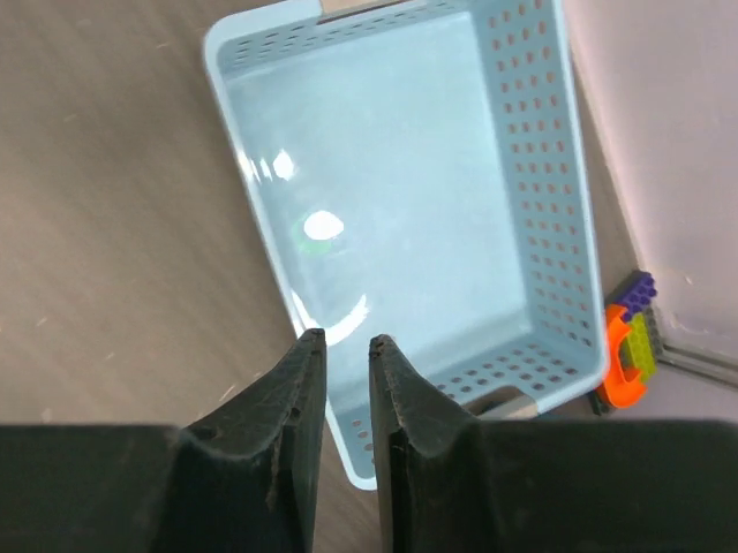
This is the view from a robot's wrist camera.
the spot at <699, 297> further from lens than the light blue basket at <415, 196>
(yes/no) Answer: Yes
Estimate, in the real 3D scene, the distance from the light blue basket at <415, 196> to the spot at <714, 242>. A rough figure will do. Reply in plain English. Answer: Around 0.36 m.
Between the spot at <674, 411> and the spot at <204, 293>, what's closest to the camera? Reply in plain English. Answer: The spot at <204, 293> is nearer.
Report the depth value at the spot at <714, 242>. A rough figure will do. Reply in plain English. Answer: Maybe 0.53 m.
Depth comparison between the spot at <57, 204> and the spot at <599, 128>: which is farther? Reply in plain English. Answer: Probably the spot at <599, 128>.
